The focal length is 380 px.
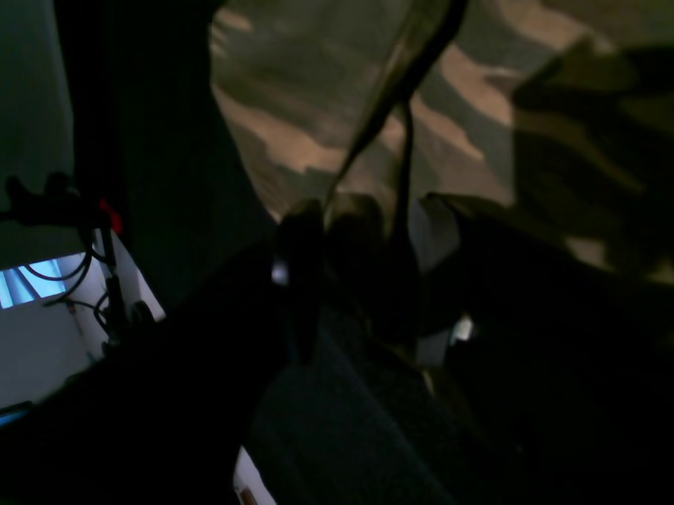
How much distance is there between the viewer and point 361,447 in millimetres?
181

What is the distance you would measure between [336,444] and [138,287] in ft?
1.328

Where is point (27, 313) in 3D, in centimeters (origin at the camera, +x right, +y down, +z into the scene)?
(-134.8, 27.0, 180.0)

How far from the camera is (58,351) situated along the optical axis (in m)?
1.670

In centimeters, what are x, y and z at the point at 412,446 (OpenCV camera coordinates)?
(3.0, 7.7, 14.8)

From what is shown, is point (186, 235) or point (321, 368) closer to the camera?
point (321, 368)

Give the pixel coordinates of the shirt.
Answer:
(284, 140)

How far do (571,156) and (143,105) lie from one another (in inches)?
11.81

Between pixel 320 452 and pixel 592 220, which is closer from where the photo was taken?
pixel 592 220

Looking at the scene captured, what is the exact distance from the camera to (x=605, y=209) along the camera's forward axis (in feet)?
0.268

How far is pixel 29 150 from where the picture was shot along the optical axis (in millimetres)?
540

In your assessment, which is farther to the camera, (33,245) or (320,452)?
(33,245)

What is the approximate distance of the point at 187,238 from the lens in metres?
0.301

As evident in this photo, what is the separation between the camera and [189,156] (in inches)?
9.77

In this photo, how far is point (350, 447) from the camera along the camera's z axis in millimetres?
189

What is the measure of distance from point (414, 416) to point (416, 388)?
1.3cm

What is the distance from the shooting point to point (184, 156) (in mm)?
255

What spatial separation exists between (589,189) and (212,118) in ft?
0.584
